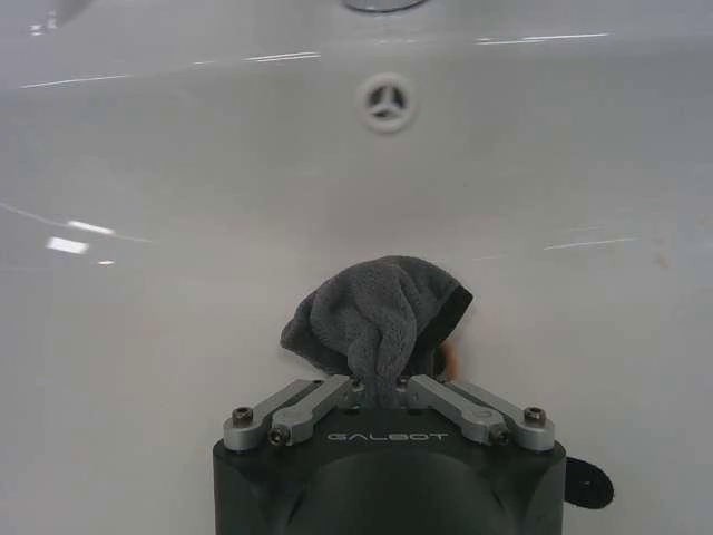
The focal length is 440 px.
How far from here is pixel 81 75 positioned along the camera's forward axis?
22.9cm

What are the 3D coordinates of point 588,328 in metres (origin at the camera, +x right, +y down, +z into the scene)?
(0.124, 0.030, 0.227)

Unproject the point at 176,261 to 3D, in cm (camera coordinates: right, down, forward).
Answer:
(-10.6, -0.6, 26.2)

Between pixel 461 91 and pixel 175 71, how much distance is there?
0.476 feet

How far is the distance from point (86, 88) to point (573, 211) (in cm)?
26.7

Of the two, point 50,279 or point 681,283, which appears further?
point 50,279

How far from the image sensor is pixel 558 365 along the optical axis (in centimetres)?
22.3

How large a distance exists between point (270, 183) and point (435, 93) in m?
0.099

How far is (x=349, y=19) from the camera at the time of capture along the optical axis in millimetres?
219

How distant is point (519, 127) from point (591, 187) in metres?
0.051

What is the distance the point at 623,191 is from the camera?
0.226 meters

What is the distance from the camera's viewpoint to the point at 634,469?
19.7cm

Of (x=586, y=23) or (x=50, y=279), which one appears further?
(x=50, y=279)

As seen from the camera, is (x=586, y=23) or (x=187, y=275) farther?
(x=187, y=275)

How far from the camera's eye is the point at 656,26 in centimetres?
19.9

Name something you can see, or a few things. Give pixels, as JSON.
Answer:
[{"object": "dark grey towel", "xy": [377, 319]}]

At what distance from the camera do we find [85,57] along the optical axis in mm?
232

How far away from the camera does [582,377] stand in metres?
0.219
